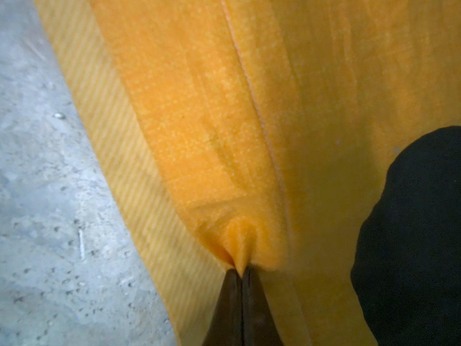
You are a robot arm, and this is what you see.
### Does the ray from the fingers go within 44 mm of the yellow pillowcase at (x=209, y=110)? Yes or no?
No

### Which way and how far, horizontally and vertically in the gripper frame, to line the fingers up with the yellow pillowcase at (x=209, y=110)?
Left: 10 mm, then up: 71 mm

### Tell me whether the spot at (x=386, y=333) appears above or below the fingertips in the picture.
Below

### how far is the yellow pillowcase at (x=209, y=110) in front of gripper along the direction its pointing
11 mm

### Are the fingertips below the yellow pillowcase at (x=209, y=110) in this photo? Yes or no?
Yes

